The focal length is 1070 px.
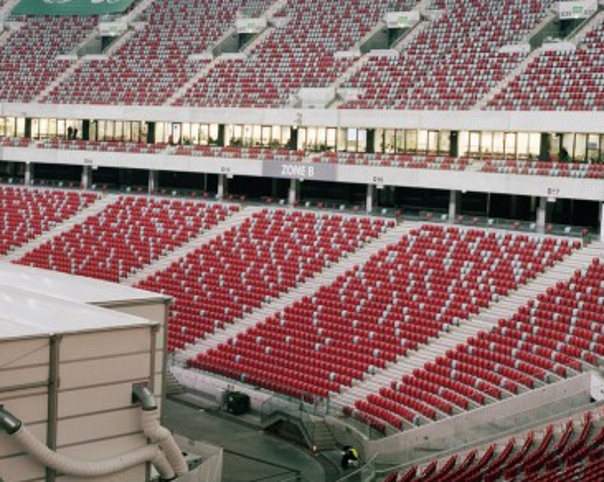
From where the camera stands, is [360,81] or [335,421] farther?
[360,81]

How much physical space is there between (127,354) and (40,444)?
2901 mm

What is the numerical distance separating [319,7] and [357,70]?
9040 millimetres

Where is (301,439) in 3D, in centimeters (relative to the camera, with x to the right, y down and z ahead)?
(-2, 585, 3154)

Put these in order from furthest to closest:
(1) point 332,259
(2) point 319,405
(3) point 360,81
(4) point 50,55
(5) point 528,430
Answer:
1. (4) point 50,55
2. (3) point 360,81
3. (1) point 332,259
4. (2) point 319,405
5. (5) point 528,430

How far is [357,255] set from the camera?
146ft

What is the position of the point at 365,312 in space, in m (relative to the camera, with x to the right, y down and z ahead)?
(2.29, 2.58, 38.54)

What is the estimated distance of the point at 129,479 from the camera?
2397 cm

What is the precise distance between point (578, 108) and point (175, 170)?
22.4m

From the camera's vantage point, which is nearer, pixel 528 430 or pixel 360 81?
pixel 528 430

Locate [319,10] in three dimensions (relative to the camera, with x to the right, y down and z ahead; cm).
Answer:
(103, -1370, 6341)

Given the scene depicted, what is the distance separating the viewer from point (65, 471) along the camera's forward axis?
72.8ft

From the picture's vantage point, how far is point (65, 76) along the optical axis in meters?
65.2

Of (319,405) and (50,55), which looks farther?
(50,55)

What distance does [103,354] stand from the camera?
23.1m

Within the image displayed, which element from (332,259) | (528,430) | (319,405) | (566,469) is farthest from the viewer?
(332,259)

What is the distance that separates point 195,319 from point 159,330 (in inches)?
663

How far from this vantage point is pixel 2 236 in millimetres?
53637

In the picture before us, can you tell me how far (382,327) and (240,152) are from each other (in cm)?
2051

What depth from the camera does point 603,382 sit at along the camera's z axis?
2895cm

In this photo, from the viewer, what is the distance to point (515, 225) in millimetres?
45578

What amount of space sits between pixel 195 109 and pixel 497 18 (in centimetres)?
1682

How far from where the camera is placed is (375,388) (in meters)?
33.6
